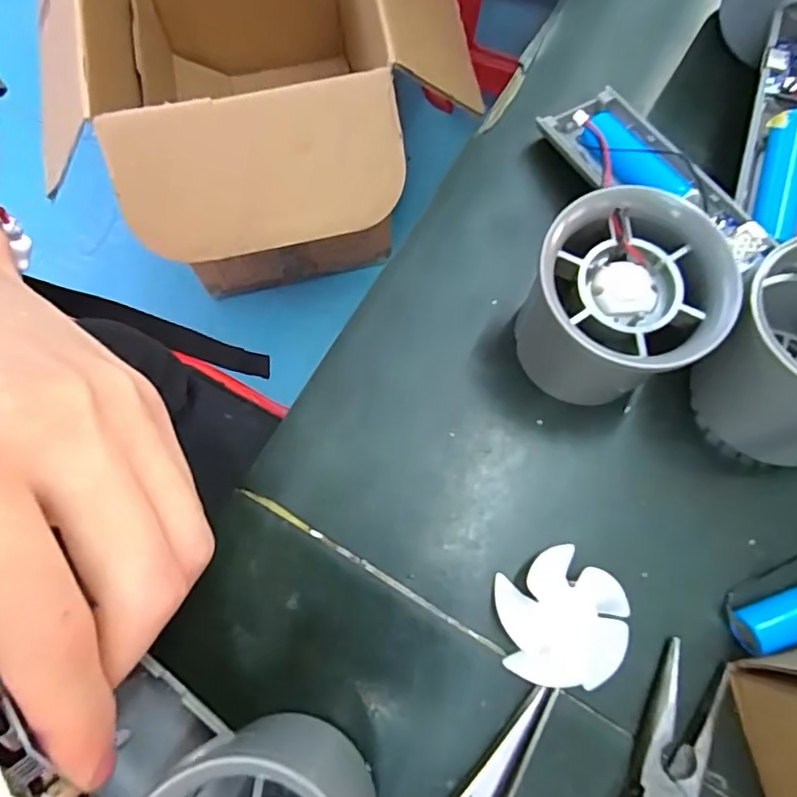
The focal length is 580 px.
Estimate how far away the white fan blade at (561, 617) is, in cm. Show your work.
Endpoints: (563, 543), (563, 688)
Actual span ≈ 4.6 cm
Span in pixels = 688 − 543 = 145 px
Distance = focal length × actual span ÷ span in pixels = 580 × 4.6 ÷ 145 = 18.4 cm
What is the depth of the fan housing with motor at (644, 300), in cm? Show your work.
Endpoints: (521, 304), (742, 304)
Actual span ≈ 7.3 cm
Span in pixels = 742 − 521 = 221 px
Distance = focal length × actual span ÷ span in pixels = 580 × 7.3 ÷ 221 = 19.2 cm
